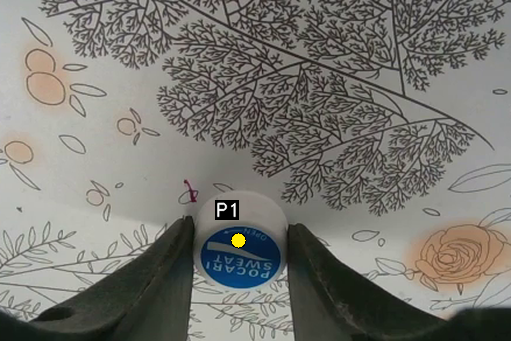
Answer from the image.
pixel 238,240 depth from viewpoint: 13.7 cm.
